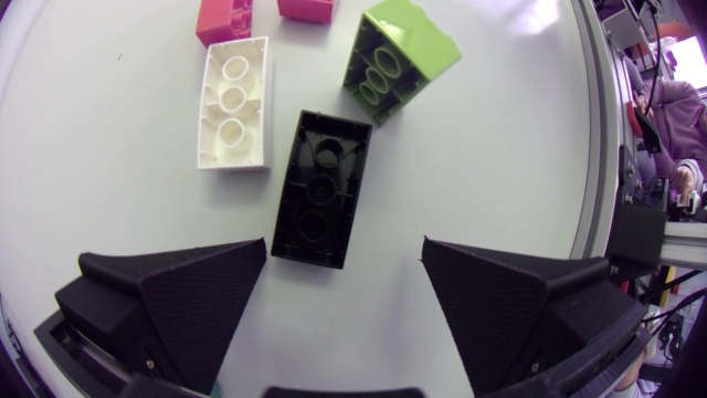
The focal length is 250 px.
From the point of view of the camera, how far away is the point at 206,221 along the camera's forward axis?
4.67 inches

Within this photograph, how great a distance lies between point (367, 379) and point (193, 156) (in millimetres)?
171

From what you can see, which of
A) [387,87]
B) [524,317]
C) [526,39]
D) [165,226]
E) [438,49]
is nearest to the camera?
[524,317]

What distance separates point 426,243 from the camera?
10.6 centimetres

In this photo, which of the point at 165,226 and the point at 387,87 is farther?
the point at 165,226

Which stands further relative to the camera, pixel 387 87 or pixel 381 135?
pixel 381 135

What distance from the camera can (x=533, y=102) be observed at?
14.3 cm

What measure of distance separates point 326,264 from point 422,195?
0.06 metres

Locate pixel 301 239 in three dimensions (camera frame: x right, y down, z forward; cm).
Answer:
(-1.8, 2.7, 10.9)

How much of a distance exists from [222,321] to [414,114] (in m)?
0.13

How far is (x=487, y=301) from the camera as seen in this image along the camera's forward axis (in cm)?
5.9

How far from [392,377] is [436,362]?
0.03 metres

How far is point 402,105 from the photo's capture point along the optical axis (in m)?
0.09

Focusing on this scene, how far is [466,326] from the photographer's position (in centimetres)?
6.8

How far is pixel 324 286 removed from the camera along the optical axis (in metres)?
0.12

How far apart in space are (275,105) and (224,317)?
0.335 ft

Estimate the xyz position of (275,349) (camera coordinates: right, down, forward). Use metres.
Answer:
(-0.039, 0.100, 0.119)

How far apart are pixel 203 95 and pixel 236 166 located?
0.04m

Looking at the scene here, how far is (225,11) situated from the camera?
0.306ft

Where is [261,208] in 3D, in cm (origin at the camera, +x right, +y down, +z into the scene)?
(-4.1, 1.4, 12.2)

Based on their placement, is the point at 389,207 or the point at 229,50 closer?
the point at 229,50

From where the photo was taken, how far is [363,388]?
0.12m

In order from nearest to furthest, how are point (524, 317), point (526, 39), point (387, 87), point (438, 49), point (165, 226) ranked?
point (524, 317), point (438, 49), point (387, 87), point (165, 226), point (526, 39)
